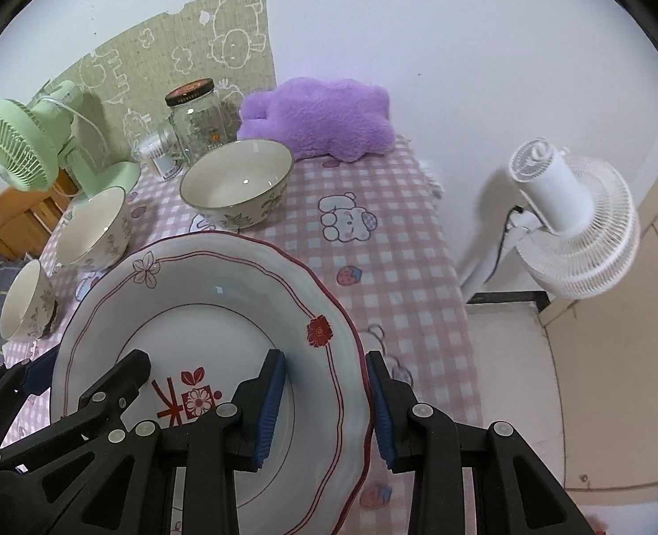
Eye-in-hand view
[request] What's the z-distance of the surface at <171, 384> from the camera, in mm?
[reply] 119 mm
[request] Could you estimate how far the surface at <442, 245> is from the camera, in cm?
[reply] 28.7 cm
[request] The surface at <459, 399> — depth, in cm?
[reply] 19.4 cm
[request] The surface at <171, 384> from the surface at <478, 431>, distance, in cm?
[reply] 14.3 cm
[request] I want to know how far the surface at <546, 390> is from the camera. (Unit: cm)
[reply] 79.1 cm
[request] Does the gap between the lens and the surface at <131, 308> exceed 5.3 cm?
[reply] yes
